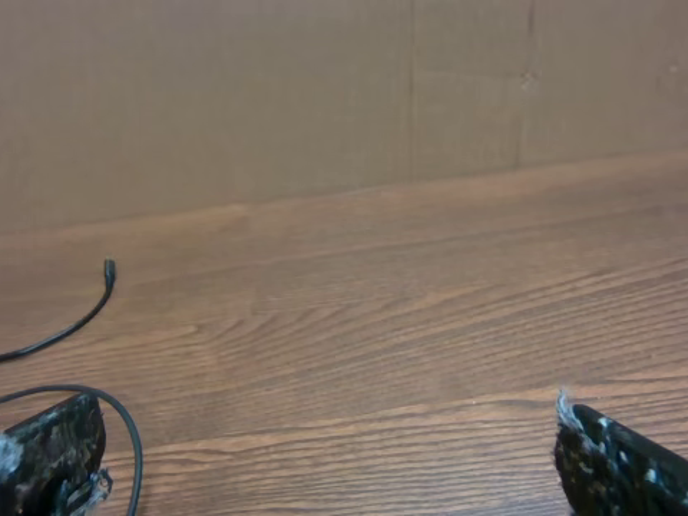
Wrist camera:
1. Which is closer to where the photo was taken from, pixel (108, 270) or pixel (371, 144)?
Pixel (108, 270)
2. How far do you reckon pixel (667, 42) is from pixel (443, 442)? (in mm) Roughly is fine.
593 millimeters
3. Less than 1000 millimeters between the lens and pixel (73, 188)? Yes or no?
Yes
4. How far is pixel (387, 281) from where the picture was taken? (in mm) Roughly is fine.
431 millimeters
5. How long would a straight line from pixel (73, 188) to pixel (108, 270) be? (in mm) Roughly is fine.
181 millimeters
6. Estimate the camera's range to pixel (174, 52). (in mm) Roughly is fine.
522 millimeters
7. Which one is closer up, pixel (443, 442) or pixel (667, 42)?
Pixel (443, 442)
